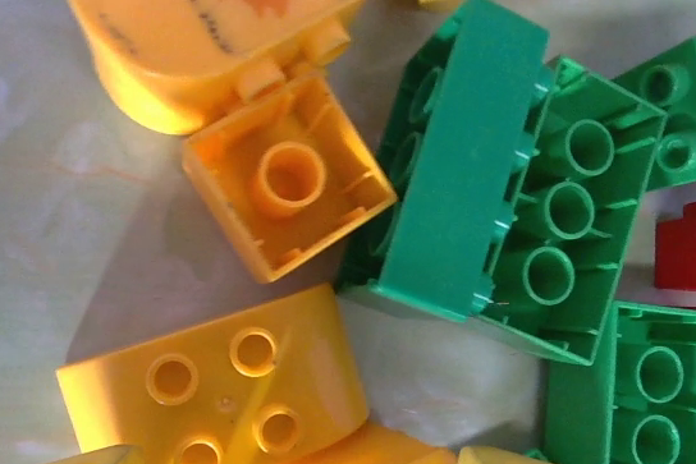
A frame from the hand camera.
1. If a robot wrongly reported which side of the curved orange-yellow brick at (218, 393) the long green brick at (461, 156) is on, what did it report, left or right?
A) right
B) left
B) left
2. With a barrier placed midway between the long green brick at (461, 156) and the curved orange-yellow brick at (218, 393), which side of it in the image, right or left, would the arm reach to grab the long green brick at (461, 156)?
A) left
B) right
B) right
